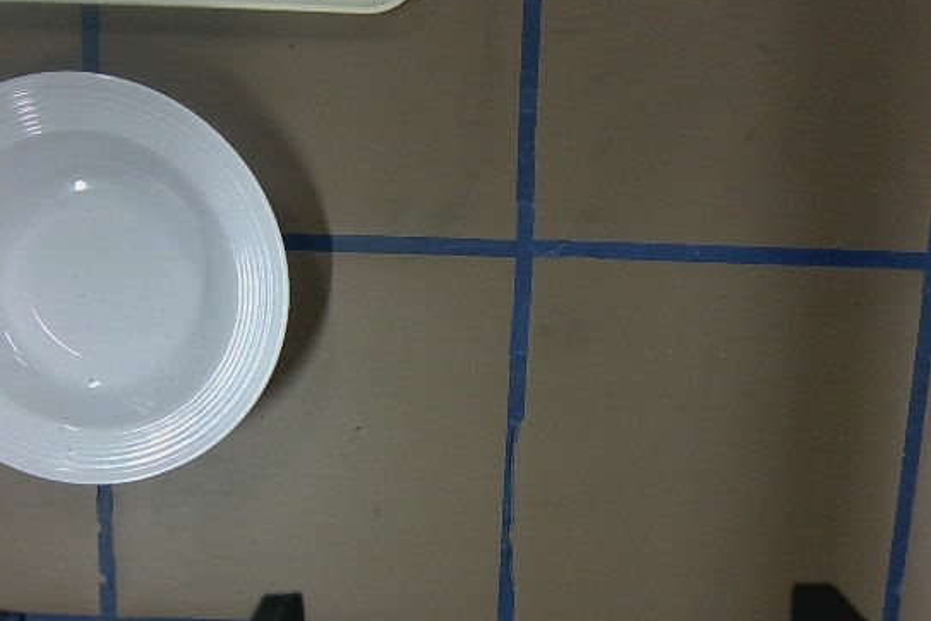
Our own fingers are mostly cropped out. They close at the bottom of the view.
[request] In the gripper's frame of reference, is the empty white round plate at x=95, y=275 up or down from the jaws' axis, and how much?
Options: up by 2.2 inches | down by 2.2 inches
[reply] up by 2.2 inches
[request] Depth estimate for the empty white round plate at x=95, y=275, please.
Options: 81.8 inches | 175.6 inches | 38.1 inches | 17.7 inches
[reply] 17.7 inches
